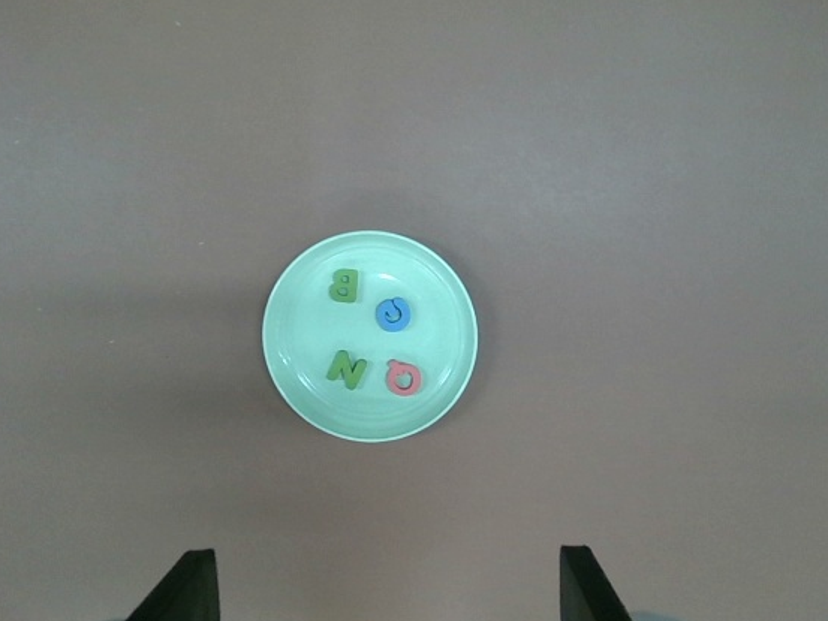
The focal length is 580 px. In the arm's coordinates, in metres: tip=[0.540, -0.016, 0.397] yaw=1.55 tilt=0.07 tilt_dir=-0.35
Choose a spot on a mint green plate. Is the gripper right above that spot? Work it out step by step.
Mint green plate: at (369, 314)
Where the gripper would land: (421, 332)
Offset right in the picture: about -0.049 m
Offset up in the picture: about 0.017 m
Picture right, in the arm's axes = (cos(yaw), sin(yaw)) = (cos(1.55), sin(1.55)) = (0.021, 1.000)
Picture up, in the arm's axes = (-sin(yaw), cos(yaw)) = (-1.000, 0.021)
Move = offset right * picture right + offset up * picture up = -0.049 * (0.021, 1.000) + 0.017 * (-1.000, 0.021) = (-0.018, -0.049) m
Goal = tip + move = (0.540, -0.016) + (-0.018, -0.049) = (0.522, -0.065) m
Distance to move = sqrt((-0.018)^2 + (-0.049)^2) = 0.052 m
Lined up (within 0.02 m)? 0.052 >= 0.02, so no
